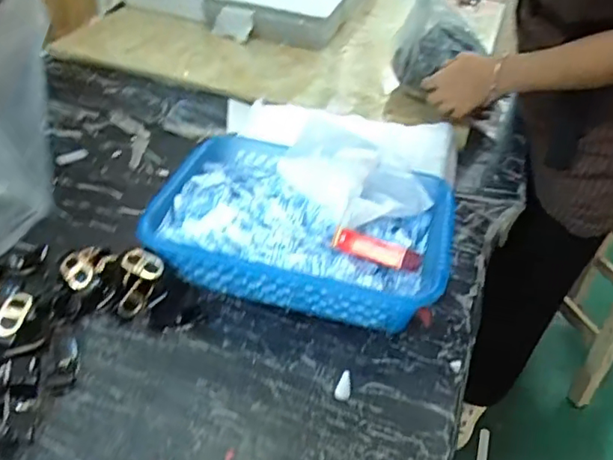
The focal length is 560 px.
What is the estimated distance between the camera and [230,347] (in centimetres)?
59.3

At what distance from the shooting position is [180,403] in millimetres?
537

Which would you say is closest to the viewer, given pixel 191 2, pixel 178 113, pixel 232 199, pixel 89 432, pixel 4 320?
pixel 89 432

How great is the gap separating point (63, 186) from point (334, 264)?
42.2cm

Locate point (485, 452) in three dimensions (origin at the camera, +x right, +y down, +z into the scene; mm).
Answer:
(411, 511, 1292)

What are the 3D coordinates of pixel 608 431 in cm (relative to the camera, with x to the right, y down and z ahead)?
(74.5, 49.7, 138.4)

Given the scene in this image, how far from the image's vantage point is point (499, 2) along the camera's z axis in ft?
4.769

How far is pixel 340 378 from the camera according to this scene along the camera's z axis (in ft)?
1.811

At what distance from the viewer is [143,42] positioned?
46.76 inches

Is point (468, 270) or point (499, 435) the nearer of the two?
point (468, 270)

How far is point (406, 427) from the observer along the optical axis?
530mm

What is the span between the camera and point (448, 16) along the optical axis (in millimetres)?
922

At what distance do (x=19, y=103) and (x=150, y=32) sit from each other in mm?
674

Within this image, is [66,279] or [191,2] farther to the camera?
[191,2]

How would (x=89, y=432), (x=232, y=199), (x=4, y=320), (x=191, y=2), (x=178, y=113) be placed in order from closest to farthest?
(x=89, y=432)
(x=4, y=320)
(x=232, y=199)
(x=178, y=113)
(x=191, y=2)

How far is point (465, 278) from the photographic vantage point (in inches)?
27.47

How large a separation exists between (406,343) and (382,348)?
1.12 inches

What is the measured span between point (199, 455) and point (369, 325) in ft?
0.711

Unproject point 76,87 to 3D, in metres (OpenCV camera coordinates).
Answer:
(-0.405, -0.251, 0.997)

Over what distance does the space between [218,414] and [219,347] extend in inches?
3.18

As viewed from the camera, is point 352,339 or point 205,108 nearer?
point 352,339

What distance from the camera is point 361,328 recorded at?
2.005 feet

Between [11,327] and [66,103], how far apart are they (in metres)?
0.500
